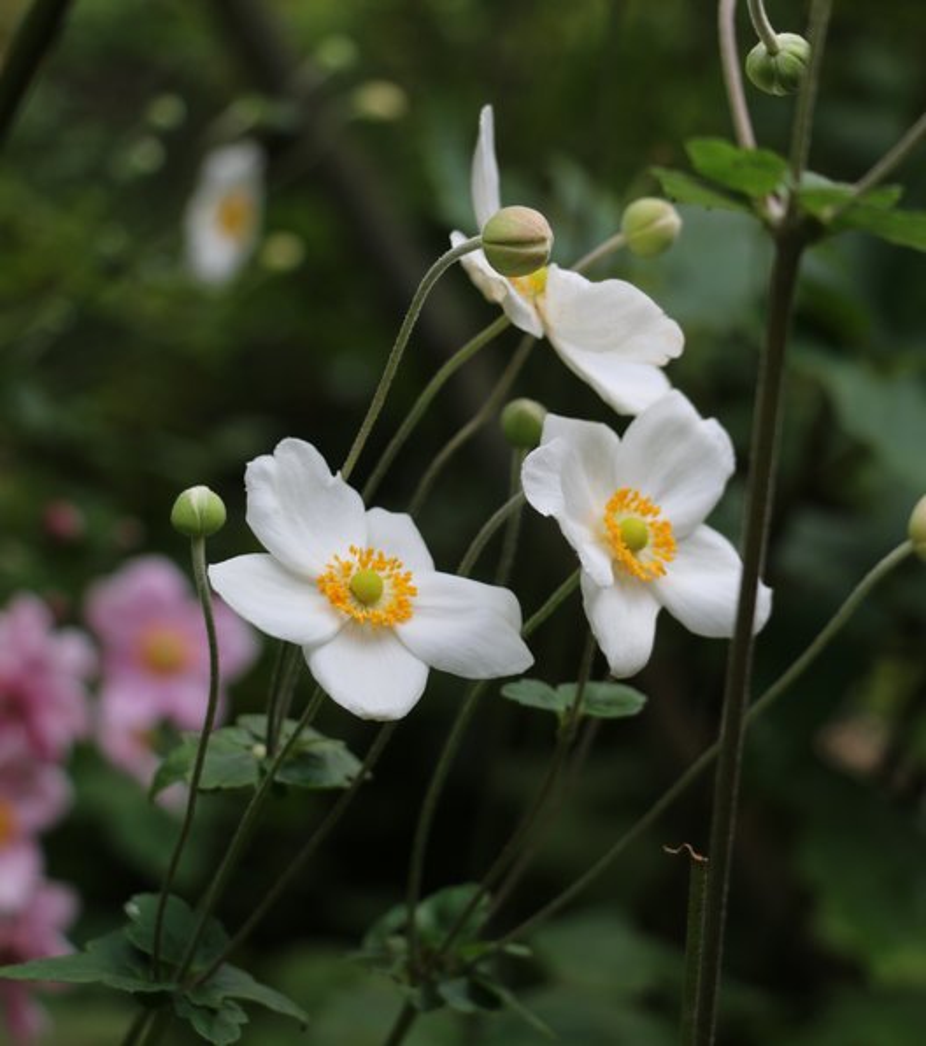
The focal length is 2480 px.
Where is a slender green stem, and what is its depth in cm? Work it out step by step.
Position in the image: (200, 748)
Opposite edges: (155, 976), (204, 541)
Span in the image = √((204 - 155)² + (976 - 541)²) = 438 px
Real span ≈ 9.3 cm
Depth = focal length · real span / span in the image = 2480 · 9.3 / 438 = 52.7 cm
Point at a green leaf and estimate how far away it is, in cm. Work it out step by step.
Position in the image: (251, 759)
Opposite edges: (163, 760), (356, 759)
Span in the image = √((356 - 163)² + (760 - 759)²) = 193 px
Real span ≈ 4.5 cm
Depth = focal length · real span / span in the image = 2480 · 4.5 / 193 = 57.8 cm
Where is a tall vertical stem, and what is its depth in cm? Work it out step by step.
Position in the image: (744, 618)
Opposite edges: (702, 1039), (786, 218)
Span in the image = √((786 - 702)² + (1039 - 218)²) = 825 px
Real span ≈ 16.2 cm
Depth = focal length · real span / span in the image = 2480 · 16.2 / 825 = 48.7 cm
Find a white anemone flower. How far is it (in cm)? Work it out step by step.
Position in the image: (360, 590)
Opposite edges: (248, 509), (490, 678)
Span in the image = √((490 - 248)² + (678 - 509)²) = 295 px
Real span ≈ 6.5 cm
Depth = focal length · real span / span in the image = 2480 · 6.5 / 295 = 54.6 cm
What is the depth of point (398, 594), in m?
0.56
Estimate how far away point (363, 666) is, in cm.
54.2
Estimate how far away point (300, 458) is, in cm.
54.5
